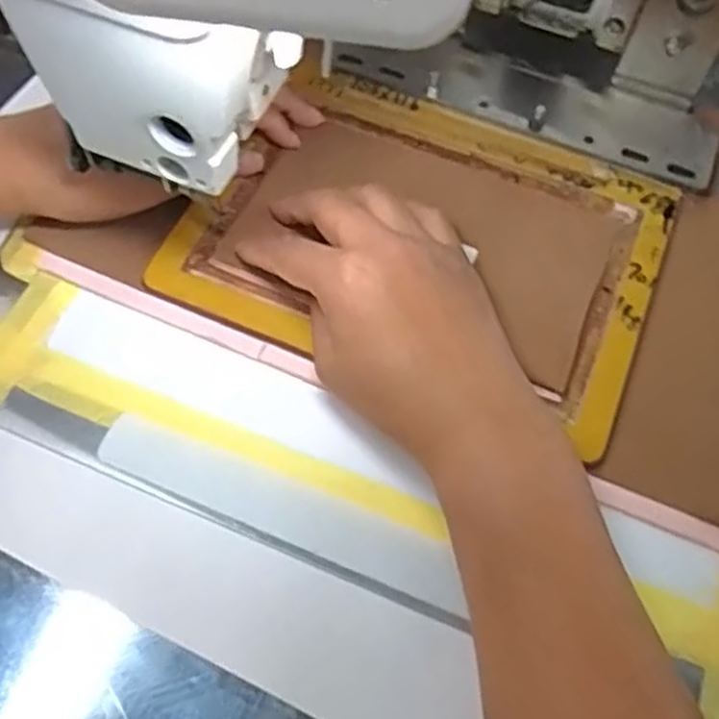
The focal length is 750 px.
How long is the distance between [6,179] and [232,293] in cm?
11.2

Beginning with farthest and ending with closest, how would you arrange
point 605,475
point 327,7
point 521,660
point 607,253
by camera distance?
point 607,253
point 605,475
point 521,660
point 327,7

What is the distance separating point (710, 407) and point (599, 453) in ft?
0.207

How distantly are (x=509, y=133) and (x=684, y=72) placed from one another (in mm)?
98

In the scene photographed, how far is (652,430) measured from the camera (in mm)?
343

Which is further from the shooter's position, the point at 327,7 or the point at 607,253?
the point at 607,253

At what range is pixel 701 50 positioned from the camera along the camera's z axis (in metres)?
0.394

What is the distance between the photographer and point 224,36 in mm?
224

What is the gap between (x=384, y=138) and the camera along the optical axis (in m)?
0.418

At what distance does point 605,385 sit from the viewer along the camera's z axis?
0.349 metres

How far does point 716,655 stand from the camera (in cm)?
29.9

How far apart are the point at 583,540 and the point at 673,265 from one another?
18.6 centimetres

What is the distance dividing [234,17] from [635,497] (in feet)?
0.830

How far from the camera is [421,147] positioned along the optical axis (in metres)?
0.418

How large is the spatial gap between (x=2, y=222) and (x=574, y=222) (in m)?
0.293

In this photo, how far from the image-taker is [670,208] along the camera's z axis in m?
0.396

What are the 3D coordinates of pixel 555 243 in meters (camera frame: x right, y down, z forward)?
(0.101, -0.060, 0.390)

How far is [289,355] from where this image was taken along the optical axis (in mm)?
355

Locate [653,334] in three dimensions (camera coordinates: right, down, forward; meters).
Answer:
(0.142, -0.012, 0.364)

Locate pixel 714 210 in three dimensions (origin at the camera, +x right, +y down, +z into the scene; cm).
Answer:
(18.7, -7.9, 39.7)

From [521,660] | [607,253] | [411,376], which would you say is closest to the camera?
[521,660]

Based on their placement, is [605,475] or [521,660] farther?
[605,475]
